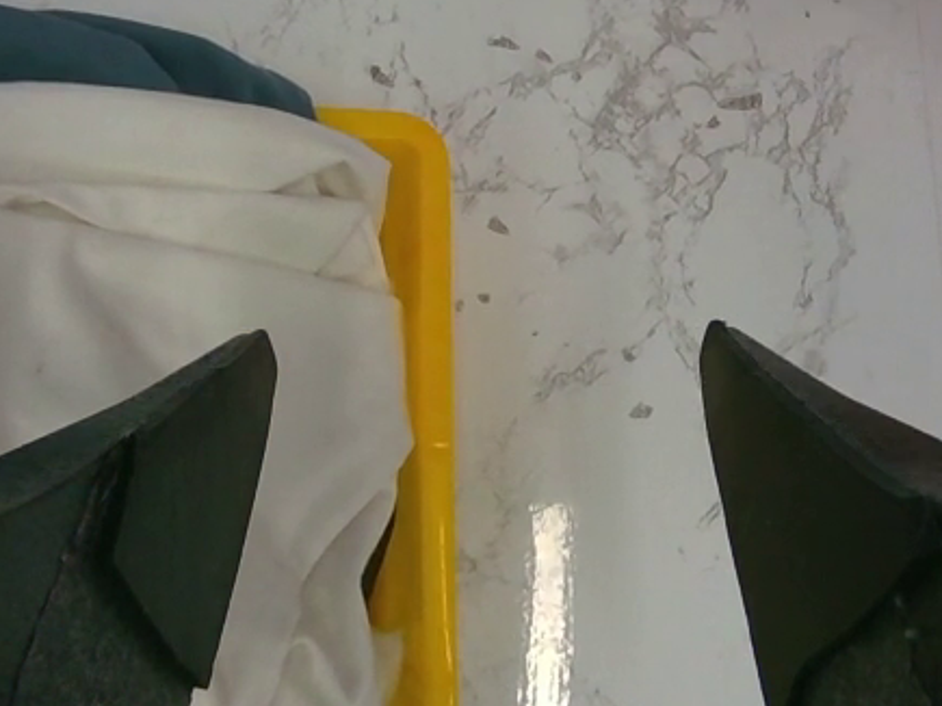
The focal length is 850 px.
Input: How far must I translate sideways so my jaws align with the grey-blue t-shirt seen at x=7, y=48?
Output: left 14.9 centimetres
Input: how far sideways is the yellow tray seen at x=419, y=440 from the tool tip
Output: left 2.4 centimetres
Input: What's the fingertip-to-target distance if the target is the white t-shirt seen at x=50, y=286?
Output: approximately 14.6 centimetres
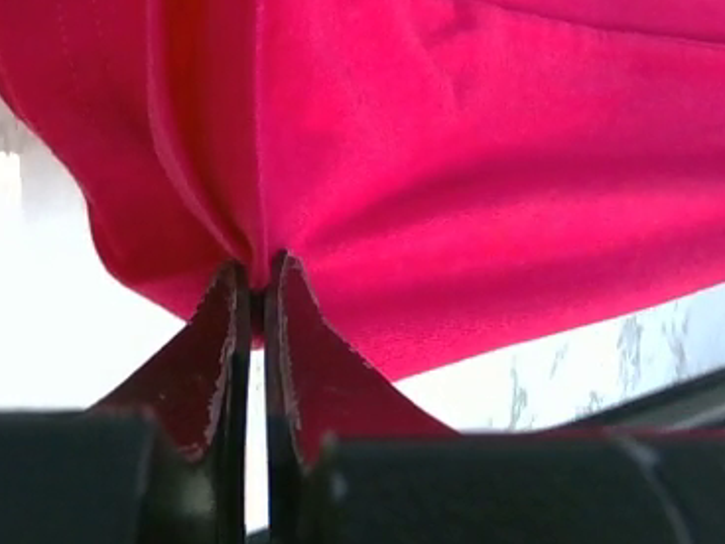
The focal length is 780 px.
Input: What's the fingertip-to-target distance if the target is the pinched cloth seen at x=257, y=237?
Output: approximately 0.8 centimetres
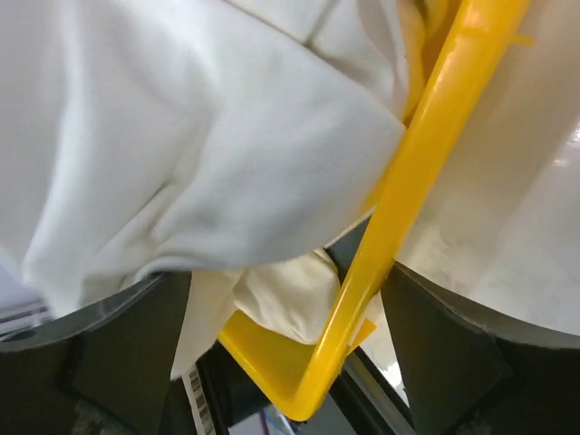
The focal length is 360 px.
Input: What's the fingertip-to-target distance if the target is the crumpled white t-shirt seen at x=182, y=136?
Output: approximately 6.7 centimetres
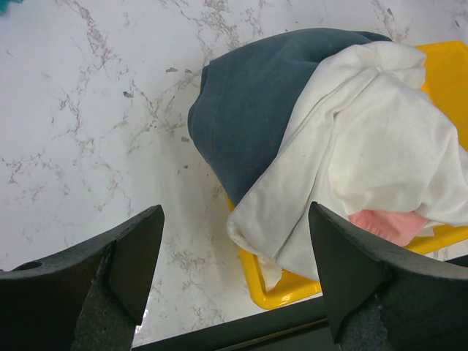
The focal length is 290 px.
Input: What's the fingertip-to-target distance if the target is the white t-shirt seen at x=365, y=161?
Output: approximately 15.1 centimetres
